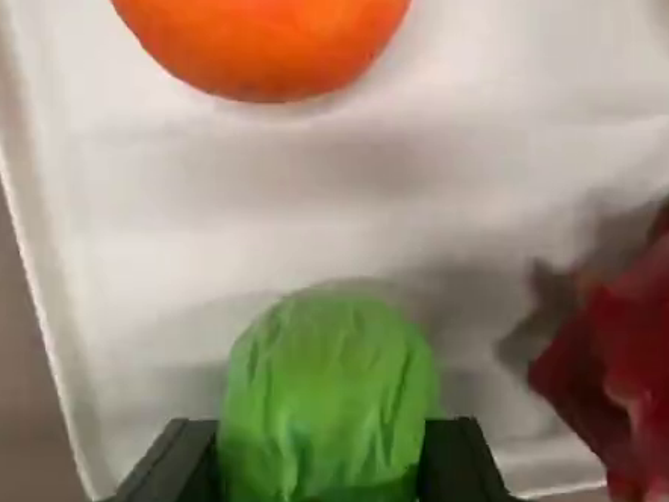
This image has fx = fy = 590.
- Is the green apple at [326, 433] nearer the camera than the spot at pixel [168, 127], or is it the reverse?
- the green apple at [326, 433]
- how far away is the spot at pixel [528, 336] from the camera in this shot
- 205 mm
- From the viewpoint of this shot, is the spot at pixel [64, 232] under 100 mm away? Yes or no?
- no
- is the spot at pixel [252, 489] nearer to camera compared to the spot at pixel [300, 283]
Yes or no?
- yes
- Compute the norm of the vector from the spot at pixel [252, 489] to the green apple at [326, 433].
- 20 mm
- What distance separates the spot at pixel [168, 127] from the spot at pixel [37, 428]?
- 115 mm
